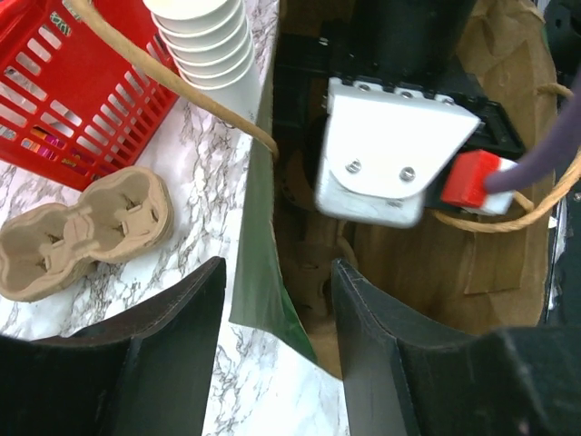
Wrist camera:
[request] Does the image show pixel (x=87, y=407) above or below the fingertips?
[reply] Below.
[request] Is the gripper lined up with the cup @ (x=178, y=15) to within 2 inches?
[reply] No.
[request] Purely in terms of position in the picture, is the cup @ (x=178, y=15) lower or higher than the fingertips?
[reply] Higher.
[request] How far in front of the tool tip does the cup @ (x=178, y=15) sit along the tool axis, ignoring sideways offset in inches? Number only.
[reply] 9.8
